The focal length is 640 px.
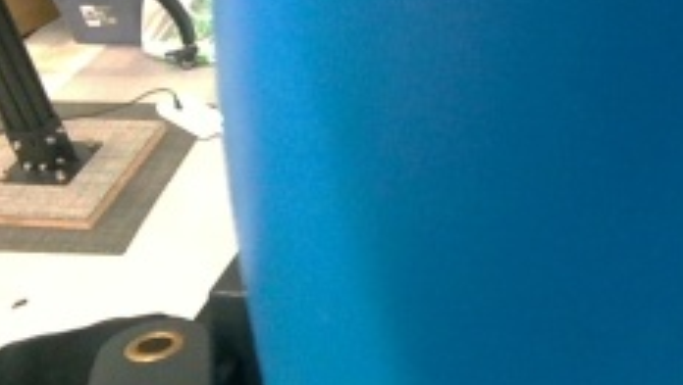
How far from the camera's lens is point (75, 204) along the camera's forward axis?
1.676 meters

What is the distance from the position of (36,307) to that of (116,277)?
15.4cm

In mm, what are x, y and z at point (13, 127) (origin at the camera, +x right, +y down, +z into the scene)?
(-797, -161, 1727)

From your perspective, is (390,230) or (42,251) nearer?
(390,230)

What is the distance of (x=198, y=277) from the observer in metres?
1.418

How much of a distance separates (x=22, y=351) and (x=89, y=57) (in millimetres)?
2156

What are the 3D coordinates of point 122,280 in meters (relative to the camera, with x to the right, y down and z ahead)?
(-0.452, 0.186, 1.441)

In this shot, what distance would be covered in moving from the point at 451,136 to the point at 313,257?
18 mm

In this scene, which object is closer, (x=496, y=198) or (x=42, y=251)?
(x=496, y=198)

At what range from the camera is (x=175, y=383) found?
0.079 metres

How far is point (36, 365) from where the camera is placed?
432 mm

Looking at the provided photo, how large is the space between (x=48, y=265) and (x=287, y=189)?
1.586 metres

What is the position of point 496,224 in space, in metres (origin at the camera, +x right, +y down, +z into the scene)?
(0.012, 0.002, 0.047)

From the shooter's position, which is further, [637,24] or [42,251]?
[42,251]

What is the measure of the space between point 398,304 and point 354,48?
21mm

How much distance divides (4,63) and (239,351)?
1732mm

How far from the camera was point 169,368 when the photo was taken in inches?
3.20

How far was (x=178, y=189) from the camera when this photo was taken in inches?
66.78

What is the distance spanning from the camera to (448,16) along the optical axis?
0.042m

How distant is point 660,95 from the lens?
0.040m

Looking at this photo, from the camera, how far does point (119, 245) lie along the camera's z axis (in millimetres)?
1538
